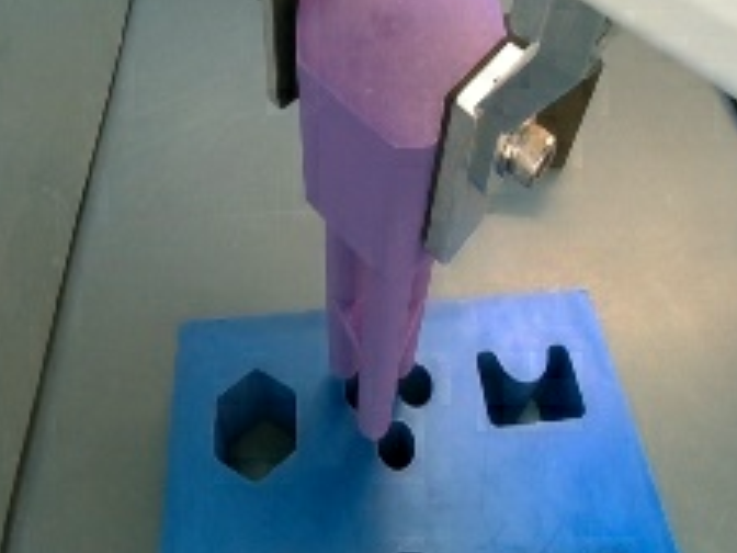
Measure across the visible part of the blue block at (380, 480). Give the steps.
Physical size ~ 22.4 cm
Edges: (169, 480), (649, 480)
Size in the image = 649 - 169 = 480 px
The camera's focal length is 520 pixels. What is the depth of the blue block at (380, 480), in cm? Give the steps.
Depth = focal length * physical size / size in the image = 520 * 22.4 / 480 = 24.3 cm
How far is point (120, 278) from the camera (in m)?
0.345
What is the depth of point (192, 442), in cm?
24.3
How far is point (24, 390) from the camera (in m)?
0.296
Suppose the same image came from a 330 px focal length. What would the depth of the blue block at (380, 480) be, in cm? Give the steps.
Depth = focal length * physical size / size in the image = 330 * 22.4 / 480 = 15.4 cm
